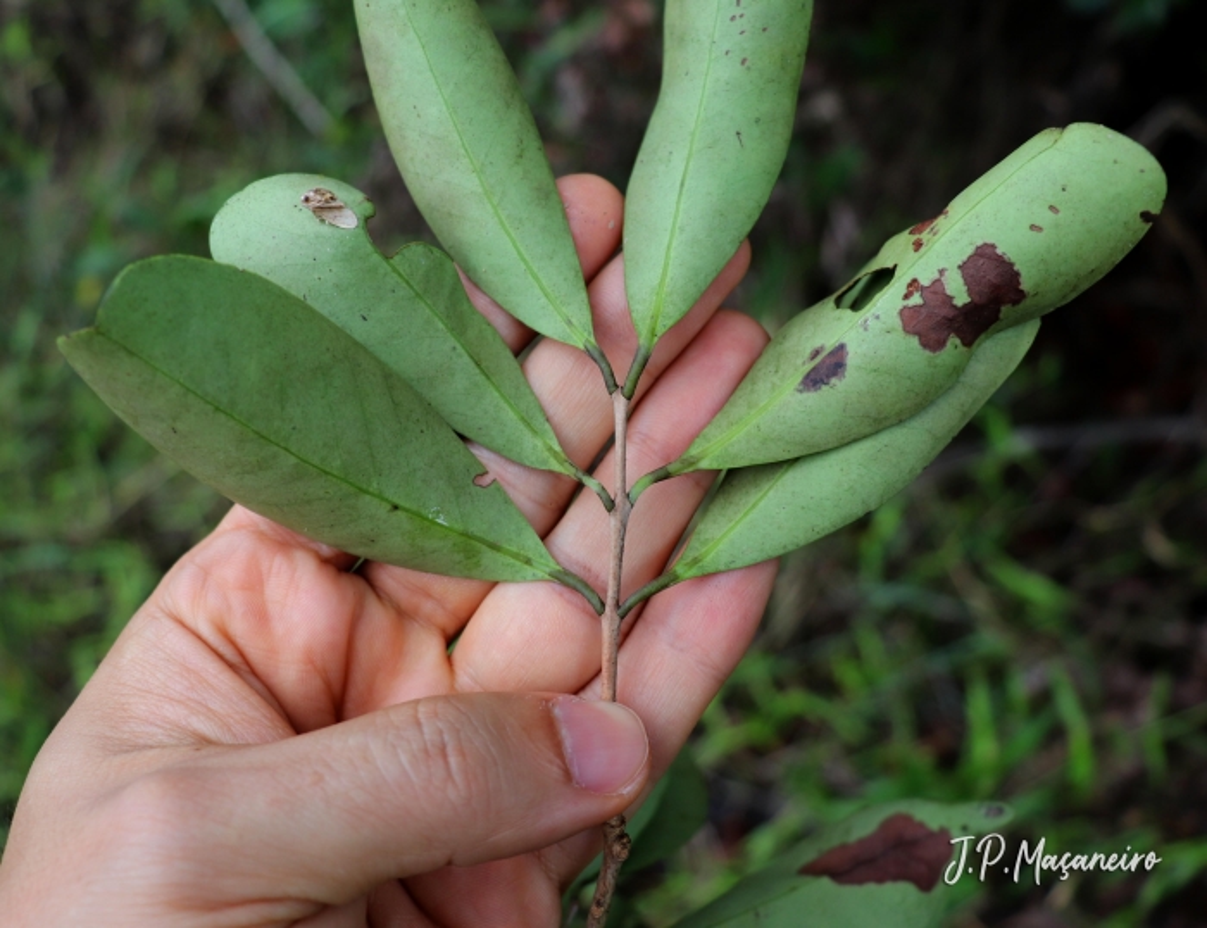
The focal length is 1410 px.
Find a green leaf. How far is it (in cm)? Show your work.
Pixel: (297, 421)
Edges: (104, 304), (562, 580)
Size in the image = sqrt((562 - 104)**2 + (580 - 304)**2) = 535 px
Real size ~ 7.4 cm
Distance = focal length * real size / size in the image = 1410 * 7.4 / 535 = 19.5 cm
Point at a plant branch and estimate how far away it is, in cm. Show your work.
Pixel: (612, 649)
Edges: (602, 923), (623, 390)
Size in the image = sqrt((623 - 602)**2 + (923 - 390)**2) = 533 px
Real size ~ 7.9 cm
Distance = focal length * real size / size in the image = 1410 * 7.9 / 533 = 20.9 cm
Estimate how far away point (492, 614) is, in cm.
23.8
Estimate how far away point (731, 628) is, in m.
0.238
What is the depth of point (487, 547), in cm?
21.8
